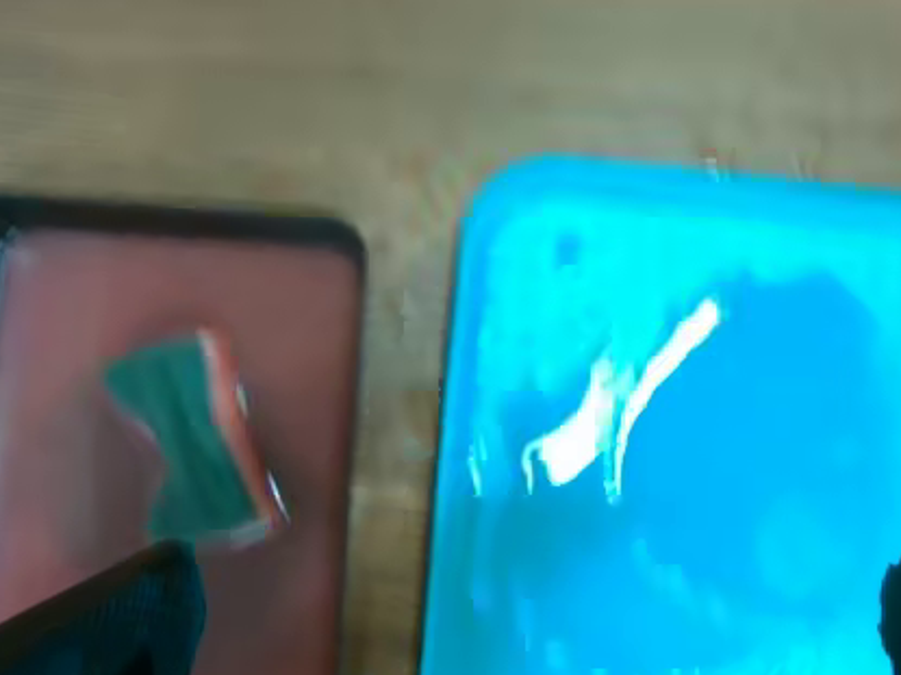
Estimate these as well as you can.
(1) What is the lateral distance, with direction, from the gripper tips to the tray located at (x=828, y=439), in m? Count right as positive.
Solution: +0.15
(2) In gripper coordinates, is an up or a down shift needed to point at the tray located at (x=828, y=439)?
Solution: down
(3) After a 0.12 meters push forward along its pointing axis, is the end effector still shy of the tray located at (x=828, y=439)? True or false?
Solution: true
